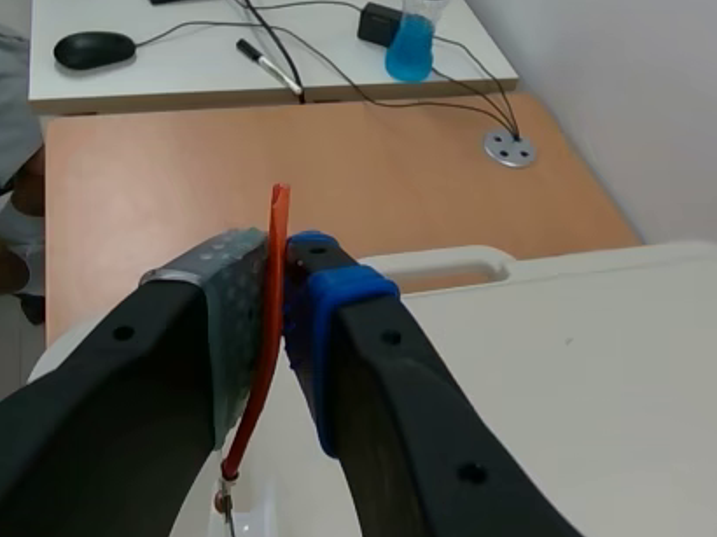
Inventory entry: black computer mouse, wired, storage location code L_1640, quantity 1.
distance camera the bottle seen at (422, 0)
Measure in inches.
34.7
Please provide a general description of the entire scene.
A gripper with dark fingers, one fitted with a grey-green pad and the other with blue parts, holds a thin red object above a white surface. Behind it is a light wooden tabletop, with a white surface beyond that carries a computer mouse, a pen, cables, a small black box and a container of blue liquid. Part of a person is visible at the left edge.
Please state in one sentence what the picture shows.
The picture shows a gripper holding a thin red object over a white surface, with a wooden tabletop and assorted desk items in the background.
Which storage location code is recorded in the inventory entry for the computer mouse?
Location code L_1640
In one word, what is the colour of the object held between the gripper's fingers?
Red
